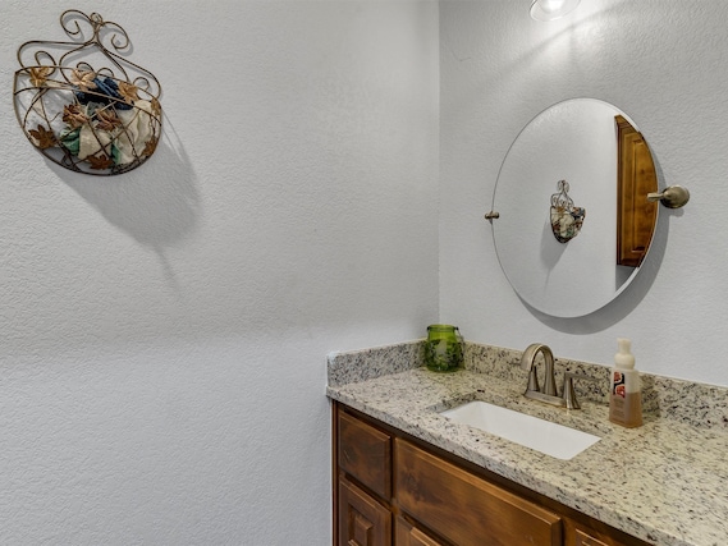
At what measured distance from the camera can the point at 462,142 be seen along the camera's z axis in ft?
4.93

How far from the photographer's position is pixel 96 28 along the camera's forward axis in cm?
89

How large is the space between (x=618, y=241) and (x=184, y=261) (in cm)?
116

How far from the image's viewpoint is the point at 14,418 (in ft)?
2.64

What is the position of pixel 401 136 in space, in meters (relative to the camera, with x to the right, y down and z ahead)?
(0.14, -0.51, 1.47)

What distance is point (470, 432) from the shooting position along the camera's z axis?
37.2 inches

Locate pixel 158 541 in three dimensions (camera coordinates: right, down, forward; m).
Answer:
(-0.52, 0.67, 0.97)

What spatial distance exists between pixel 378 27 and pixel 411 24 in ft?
0.57

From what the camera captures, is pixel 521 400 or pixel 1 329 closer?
pixel 1 329

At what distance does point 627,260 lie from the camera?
1079 mm

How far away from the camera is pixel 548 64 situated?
1.26 m

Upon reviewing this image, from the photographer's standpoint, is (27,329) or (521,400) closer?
(27,329)

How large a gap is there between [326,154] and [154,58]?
528mm

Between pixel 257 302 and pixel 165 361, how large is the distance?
0.92ft

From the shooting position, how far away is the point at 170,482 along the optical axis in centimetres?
99

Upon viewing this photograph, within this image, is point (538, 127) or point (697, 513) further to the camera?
point (538, 127)

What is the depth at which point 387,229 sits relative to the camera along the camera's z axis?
1.42 meters

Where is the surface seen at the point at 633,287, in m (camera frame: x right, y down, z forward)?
(0.72, 0.04, 1.09)

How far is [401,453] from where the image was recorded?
1.04m

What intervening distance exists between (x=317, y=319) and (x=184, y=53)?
822 mm

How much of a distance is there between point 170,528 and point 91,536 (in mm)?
176

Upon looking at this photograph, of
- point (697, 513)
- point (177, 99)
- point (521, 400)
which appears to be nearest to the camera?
point (697, 513)

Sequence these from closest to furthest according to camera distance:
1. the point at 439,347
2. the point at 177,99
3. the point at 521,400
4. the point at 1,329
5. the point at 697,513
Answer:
1. the point at 697,513
2. the point at 1,329
3. the point at 177,99
4. the point at 521,400
5. the point at 439,347
